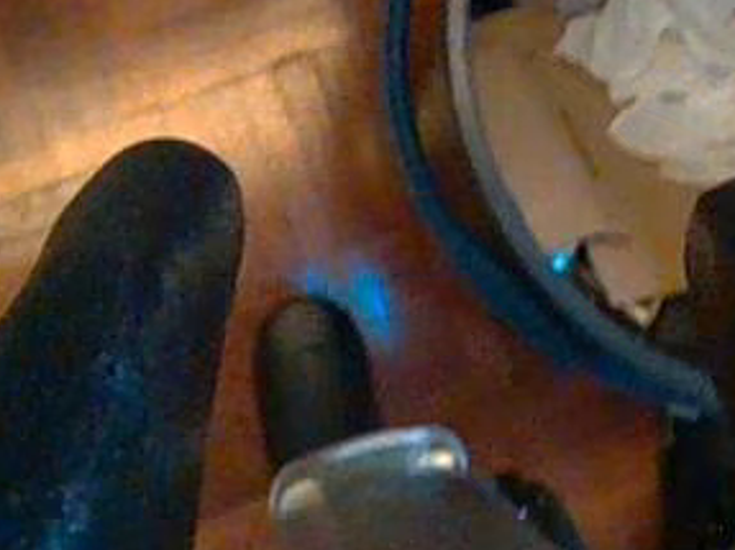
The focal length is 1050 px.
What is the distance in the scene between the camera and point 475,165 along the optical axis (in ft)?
1.241

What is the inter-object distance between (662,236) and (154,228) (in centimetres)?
43.0

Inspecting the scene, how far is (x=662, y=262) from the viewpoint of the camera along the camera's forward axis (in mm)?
479

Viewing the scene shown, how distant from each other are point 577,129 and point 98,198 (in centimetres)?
42.5

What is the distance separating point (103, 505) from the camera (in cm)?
6.3

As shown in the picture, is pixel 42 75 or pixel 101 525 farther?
pixel 42 75

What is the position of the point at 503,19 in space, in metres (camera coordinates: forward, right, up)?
(0.498, 0.067, 0.127)

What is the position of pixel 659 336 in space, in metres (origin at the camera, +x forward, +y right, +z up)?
(0.457, 0.129, -0.027)

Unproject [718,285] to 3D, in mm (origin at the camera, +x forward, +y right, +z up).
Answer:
(99, 34, -1)

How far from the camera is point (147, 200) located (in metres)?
0.088

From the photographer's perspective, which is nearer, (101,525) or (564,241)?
(101,525)

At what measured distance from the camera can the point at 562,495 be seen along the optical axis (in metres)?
0.666

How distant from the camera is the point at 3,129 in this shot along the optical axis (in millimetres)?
627

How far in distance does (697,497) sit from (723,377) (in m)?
0.575

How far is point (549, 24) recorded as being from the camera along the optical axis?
1.655 ft

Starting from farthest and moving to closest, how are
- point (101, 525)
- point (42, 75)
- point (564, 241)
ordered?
point (42, 75) → point (564, 241) → point (101, 525)

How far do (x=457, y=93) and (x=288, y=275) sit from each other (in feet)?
0.965

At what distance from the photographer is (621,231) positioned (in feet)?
1.563

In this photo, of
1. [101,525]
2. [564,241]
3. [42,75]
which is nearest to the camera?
[101,525]

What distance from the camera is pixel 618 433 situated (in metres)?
0.663

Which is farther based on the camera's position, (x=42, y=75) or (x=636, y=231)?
(x=42, y=75)

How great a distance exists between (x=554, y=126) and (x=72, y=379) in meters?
0.439
